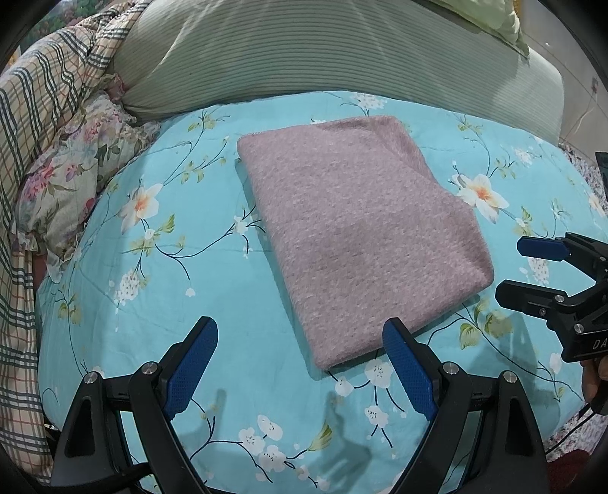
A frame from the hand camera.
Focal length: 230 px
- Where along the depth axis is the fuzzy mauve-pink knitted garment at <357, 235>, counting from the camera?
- 8.6 inches.
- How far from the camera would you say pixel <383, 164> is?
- 10.6 inches.
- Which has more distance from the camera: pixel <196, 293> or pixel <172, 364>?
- Pixel <196, 293>.
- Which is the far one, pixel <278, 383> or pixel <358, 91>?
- Pixel <358, 91>.
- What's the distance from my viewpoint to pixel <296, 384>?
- 7.6 inches.
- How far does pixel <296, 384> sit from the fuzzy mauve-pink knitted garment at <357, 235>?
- 6.0 inches.
